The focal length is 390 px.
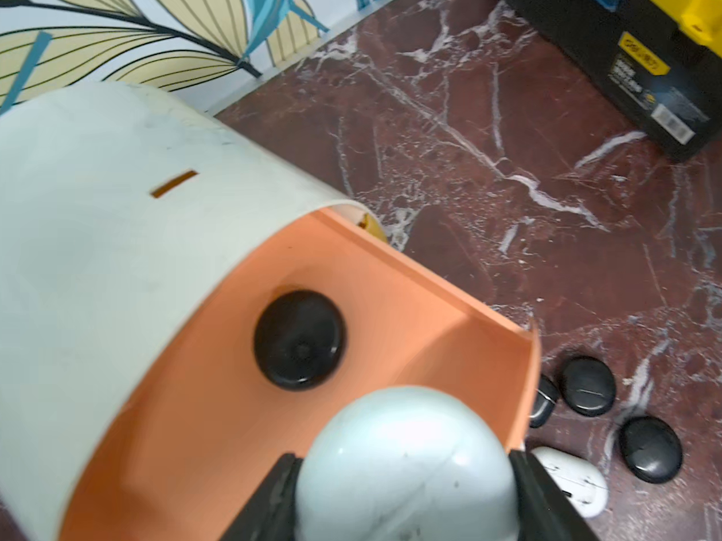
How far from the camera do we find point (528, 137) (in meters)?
0.41

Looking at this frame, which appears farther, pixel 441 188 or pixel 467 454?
pixel 441 188

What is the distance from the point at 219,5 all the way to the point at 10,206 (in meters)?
0.36

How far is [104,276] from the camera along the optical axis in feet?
0.56

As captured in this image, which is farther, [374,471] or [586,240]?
[586,240]

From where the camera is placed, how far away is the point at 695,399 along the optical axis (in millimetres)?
317

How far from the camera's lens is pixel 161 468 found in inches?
8.65

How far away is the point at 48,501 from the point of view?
0.16 m

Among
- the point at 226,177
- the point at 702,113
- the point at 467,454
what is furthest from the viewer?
the point at 702,113

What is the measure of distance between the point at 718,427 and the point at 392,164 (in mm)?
390

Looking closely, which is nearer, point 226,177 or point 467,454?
point 467,454

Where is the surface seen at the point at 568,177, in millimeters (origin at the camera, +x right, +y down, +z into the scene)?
(226, -94, 391)

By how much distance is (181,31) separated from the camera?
45.1cm

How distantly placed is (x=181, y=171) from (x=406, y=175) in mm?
280

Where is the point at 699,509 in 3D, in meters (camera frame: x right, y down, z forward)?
(0.282, 0.187, 0.300)

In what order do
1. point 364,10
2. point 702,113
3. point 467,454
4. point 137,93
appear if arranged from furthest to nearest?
point 364,10 > point 702,113 > point 137,93 > point 467,454

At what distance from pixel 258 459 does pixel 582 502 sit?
0.26 metres

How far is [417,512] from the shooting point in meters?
0.08

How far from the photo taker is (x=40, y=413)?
16.6cm

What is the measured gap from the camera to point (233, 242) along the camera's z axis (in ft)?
0.56

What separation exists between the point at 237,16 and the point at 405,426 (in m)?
0.53

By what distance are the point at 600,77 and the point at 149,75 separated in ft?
1.70

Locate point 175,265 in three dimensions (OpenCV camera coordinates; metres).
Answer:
(-0.074, -0.003, 0.168)
